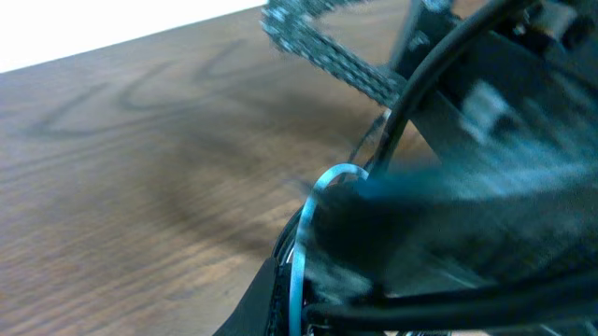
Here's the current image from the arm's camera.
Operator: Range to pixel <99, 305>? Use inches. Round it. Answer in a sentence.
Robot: Pixel <99, 305> lies at roughly 11 in from the camera.
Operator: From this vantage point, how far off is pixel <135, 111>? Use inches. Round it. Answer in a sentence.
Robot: The depth of pixel <135, 111> is 15 in.
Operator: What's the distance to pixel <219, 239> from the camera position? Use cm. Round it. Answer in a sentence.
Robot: In this image, the depth of pixel <219, 239> is roughly 33 cm.
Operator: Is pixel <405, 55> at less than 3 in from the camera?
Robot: Nope.
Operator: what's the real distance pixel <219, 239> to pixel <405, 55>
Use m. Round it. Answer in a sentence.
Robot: Between pixel <219, 239> and pixel <405, 55>, the distance is 0.27 m.
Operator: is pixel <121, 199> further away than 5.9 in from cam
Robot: Yep.
